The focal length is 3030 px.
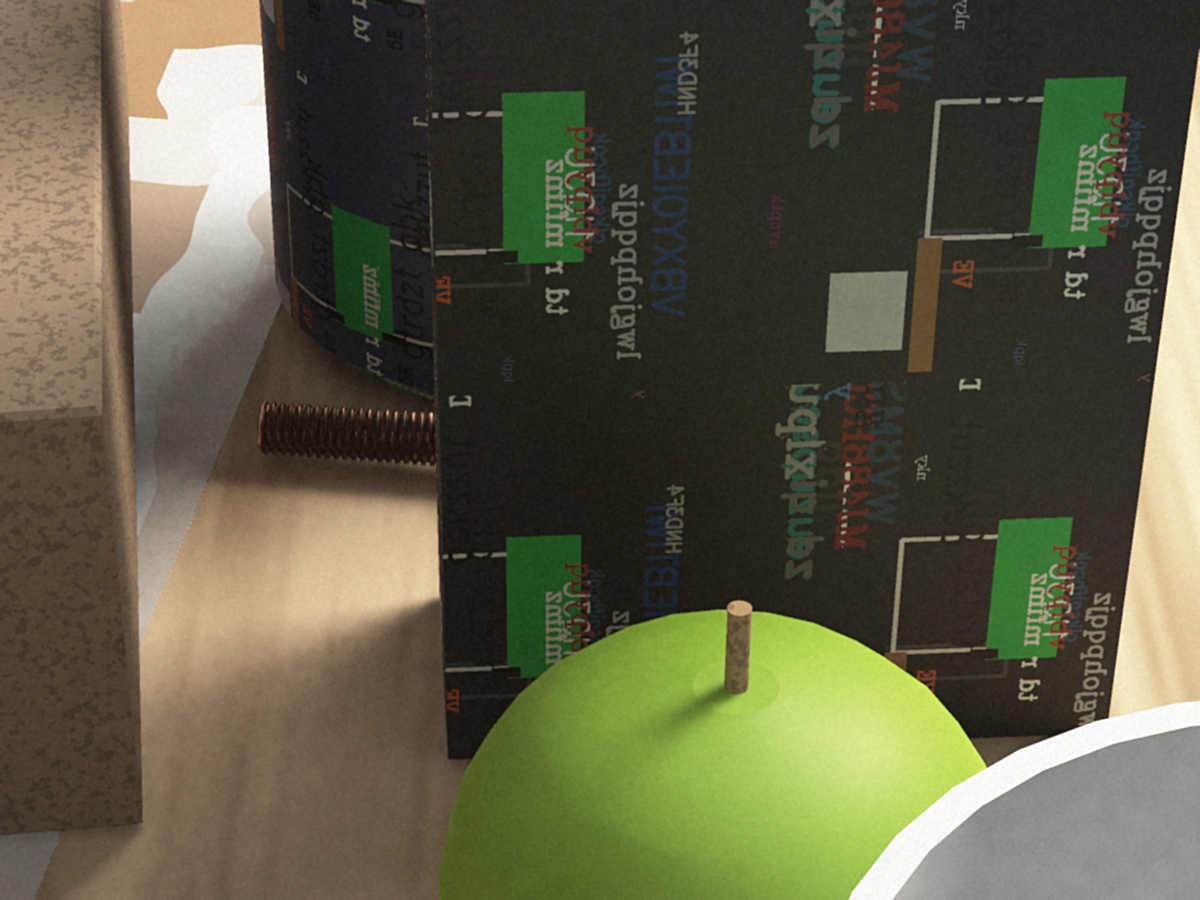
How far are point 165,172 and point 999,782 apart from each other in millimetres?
295

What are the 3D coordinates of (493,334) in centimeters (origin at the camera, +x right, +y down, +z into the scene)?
(-1.2, -1.3, 35.2)

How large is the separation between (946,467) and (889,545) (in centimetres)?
1.3

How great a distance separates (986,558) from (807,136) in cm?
6.5

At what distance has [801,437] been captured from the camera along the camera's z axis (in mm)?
363

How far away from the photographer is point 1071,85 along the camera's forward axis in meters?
0.339

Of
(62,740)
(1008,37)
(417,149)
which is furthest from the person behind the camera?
(417,149)

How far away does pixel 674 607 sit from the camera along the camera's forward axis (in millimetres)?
377

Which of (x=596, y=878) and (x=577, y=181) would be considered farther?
(x=577, y=181)

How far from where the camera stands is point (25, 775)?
0.370m

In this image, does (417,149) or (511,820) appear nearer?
(511,820)

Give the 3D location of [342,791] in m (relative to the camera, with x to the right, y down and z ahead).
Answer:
(-0.033, 0.043, 0.384)

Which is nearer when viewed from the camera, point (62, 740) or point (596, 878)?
point (596, 878)

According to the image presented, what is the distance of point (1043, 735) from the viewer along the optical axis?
0.394 meters

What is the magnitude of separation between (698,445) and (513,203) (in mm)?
40

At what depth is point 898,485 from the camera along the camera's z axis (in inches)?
14.51

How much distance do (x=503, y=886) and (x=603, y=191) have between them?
0.082 meters

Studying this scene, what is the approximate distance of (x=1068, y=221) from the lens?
1.145 feet

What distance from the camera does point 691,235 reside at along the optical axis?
0.346 m

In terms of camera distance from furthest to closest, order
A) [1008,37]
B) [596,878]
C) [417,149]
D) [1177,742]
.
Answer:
1. [417,149]
2. [1008,37]
3. [596,878]
4. [1177,742]

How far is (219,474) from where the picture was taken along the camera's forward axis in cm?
44.1

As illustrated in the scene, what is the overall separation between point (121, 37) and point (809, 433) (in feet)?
0.649

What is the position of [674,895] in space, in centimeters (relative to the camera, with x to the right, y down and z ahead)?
(0.7, 4.4, 29.8)
